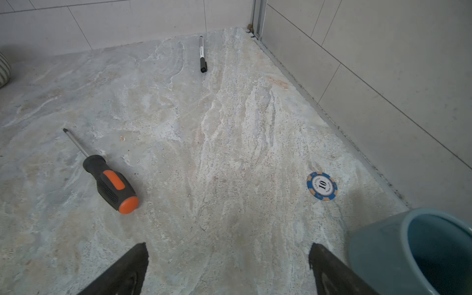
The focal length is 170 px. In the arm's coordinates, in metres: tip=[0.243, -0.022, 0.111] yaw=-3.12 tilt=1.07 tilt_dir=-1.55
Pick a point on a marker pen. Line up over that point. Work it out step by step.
Marker pen: at (202, 50)
Where the gripper would land: (231, 260)
Gap right in the picture: about -0.070 m
Gap up in the picture: about 0.391 m
Picture right, in the arm's axes = (cos(yaw), sin(yaw)) = (cos(-3.12), sin(-3.12)) = (-1.000, -0.022)
Picture up, in the arm's axes = (-sin(yaw), cos(yaw)) = (0.022, -1.000)
Move = gap right * picture right + gap up * picture up = -0.070 * (-1.000, -0.022) + 0.391 * (0.022, -1.000) = (0.079, -0.389) m
Target = tip + move = (0.243, -0.022) + (0.079, -0.389) = (0.322, -0.411) m
Distance to move = sqrt(0.079^2 + (-0.389)^2) = 0.397 m
Lined up before moving (within 0.02 m)? 0.397 >= 0.02, so no
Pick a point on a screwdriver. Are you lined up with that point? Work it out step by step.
Screwdriver: at (113, 186)
Where the gripper would land: (231, 260)
Gap right in the picture: about -0.135 m
Gap up in the picture: about 0.065 m
Picture right, in the arm's axes = (cos(yaw), sin(yaw)) = (cos(-3.12), sin(-3.12)) = (-1.000, -0.022)
Picture up, in the arm's axes = (-sin(yaw), cos(yaw)) = (0.022, -1.000)
Move = gap right * picture right + gap up * picture up = -0.135 * (-1.000, -0.022) + 0.065 * (0.022, -1.000) = (0.136, -0.062) m
Target = tip + move = (0.243, -0.022) + (0.136, -0.062) = (0.379, -0.084) m
Distance to move = sqrt(0.136^2 + (-0.062)^2) = 0.149 m
Lined up (within 0.02 m)? 0.149 >= 0.02, so no
